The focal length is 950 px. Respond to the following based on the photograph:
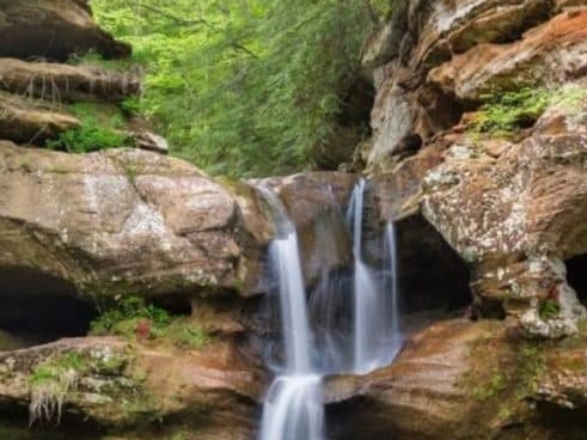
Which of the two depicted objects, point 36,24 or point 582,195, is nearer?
point 582,195

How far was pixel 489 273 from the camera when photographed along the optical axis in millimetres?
10547

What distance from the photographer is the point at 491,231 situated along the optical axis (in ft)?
34.9

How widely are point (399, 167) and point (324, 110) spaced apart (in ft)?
19.7

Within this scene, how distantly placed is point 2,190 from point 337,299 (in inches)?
183

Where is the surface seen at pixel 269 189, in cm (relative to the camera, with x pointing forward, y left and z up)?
(1380, 34, 44)

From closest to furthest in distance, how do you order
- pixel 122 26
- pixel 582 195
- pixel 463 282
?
1. pixel 582 195
2. pixel 463 282
3. pixel 122 26

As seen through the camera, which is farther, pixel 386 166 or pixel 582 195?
pixel 386 166

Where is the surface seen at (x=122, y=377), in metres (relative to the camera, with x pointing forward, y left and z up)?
(10.55, 1.87, -1.73)

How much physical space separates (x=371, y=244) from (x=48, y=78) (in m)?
5.12

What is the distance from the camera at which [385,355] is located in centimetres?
1274

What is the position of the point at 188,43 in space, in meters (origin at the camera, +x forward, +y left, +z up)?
(22.49, 2.47, 4.16)

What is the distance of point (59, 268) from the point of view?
11.4m

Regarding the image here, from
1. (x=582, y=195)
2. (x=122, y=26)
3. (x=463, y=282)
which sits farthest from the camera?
(x=122, y=26)

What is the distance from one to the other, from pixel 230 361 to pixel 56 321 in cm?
281

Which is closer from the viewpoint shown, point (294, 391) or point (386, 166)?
point (294, 391)

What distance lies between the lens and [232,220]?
11886mm

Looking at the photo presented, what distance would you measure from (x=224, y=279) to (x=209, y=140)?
997 centimetres

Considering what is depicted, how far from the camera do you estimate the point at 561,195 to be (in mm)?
10385

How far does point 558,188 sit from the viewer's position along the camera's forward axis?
34.2 ft

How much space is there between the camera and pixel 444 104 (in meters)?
13.7

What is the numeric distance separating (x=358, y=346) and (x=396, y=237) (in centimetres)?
160

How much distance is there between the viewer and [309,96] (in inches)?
767
